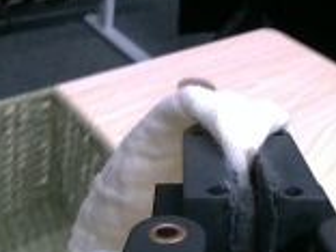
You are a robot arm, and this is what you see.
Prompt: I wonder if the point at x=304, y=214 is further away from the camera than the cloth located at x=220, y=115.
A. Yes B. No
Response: B

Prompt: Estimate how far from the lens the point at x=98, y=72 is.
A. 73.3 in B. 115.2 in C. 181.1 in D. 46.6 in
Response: A

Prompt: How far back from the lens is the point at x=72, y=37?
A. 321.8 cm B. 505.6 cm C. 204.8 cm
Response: C

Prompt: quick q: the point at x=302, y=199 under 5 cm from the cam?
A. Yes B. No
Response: B

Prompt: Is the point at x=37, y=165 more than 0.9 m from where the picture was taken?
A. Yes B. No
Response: B

